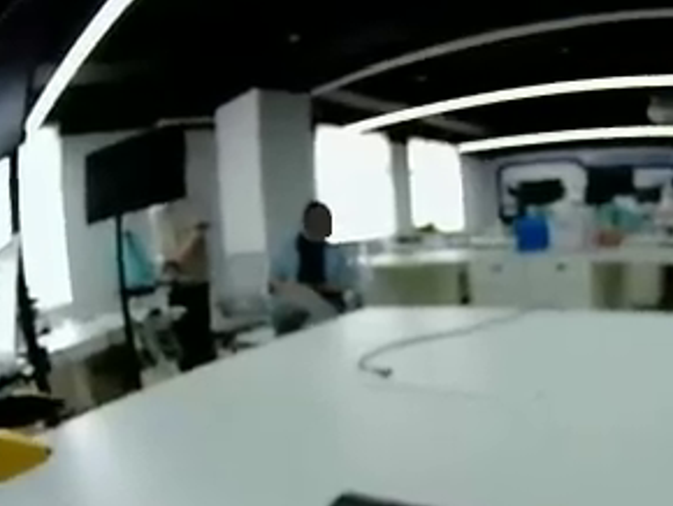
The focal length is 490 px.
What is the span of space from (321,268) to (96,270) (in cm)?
238.7

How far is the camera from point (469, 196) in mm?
5759

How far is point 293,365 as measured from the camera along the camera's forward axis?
926mm

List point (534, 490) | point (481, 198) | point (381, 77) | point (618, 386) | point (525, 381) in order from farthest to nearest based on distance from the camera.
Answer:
point (481, 198), point (381, 77), point (525, 381), point (618, 386), point (534, 490)

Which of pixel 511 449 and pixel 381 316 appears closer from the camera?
pixel 511 449

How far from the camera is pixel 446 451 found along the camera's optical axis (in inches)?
18.20

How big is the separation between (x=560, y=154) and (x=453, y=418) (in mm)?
5523

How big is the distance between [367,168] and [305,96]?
1458 millimetres

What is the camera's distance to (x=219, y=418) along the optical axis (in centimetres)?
68.3

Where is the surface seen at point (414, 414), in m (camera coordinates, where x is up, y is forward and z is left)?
(-0.199, 0.580, -0.093)

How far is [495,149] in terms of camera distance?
5682 millimetres

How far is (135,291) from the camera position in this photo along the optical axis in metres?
1.961

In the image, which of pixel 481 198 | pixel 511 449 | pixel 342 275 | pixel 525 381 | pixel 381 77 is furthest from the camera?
pixel 481 198

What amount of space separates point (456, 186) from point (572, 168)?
4.640 feet

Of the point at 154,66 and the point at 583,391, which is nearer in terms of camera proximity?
the point at 583,391

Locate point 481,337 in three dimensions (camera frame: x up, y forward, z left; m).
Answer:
(-0.165, 0.923, -0.283)

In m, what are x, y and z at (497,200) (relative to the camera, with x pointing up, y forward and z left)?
(0.659, 5.671, -1.879)

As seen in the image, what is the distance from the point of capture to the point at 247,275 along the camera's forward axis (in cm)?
403.3

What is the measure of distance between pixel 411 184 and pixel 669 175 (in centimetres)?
299.0

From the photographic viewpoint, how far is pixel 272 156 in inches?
165.33

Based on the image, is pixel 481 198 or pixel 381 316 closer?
pixel 381 316

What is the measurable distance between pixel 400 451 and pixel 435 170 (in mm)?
5611

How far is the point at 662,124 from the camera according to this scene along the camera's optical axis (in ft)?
15.084
